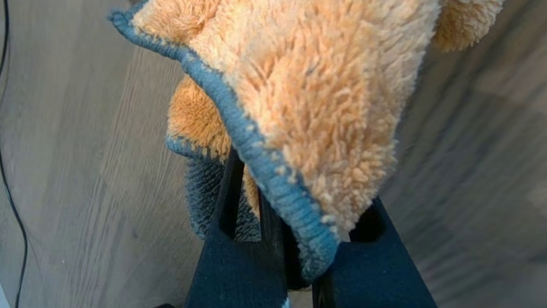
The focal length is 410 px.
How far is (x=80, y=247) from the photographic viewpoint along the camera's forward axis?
639 millimetres

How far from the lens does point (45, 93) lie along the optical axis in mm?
610

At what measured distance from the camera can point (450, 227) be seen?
261mm

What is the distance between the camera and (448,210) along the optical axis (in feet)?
0.843

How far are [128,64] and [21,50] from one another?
0.355 metres

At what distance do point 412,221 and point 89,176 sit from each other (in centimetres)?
45.9

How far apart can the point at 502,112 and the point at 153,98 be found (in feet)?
0.995

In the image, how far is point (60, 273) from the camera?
72.8 cm

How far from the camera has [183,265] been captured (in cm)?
45.0

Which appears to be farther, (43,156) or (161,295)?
(43,156)

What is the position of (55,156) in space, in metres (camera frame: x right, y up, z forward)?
(-0.351, -0.004, 0.636)

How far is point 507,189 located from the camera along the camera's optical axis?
0.233m

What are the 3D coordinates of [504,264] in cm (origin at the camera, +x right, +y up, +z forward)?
(13.6, -6.5, 24.7)

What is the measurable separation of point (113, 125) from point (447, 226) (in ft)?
1.256

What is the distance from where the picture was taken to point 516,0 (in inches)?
7.98

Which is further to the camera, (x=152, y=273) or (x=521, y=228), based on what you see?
(x=152, y=273)

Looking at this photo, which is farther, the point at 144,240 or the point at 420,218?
the point at 144,240
